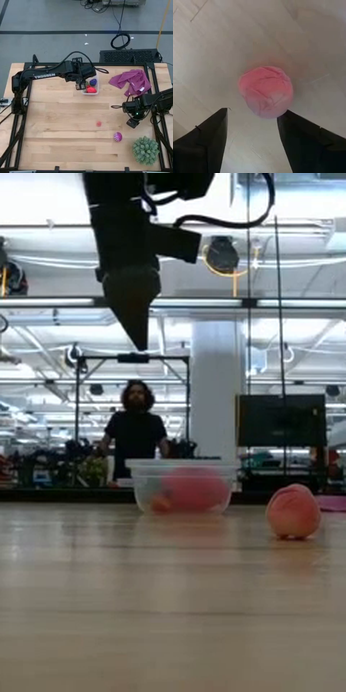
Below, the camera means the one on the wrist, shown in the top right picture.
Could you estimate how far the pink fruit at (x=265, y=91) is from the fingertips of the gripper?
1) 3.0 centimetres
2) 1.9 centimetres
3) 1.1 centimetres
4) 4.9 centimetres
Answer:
1
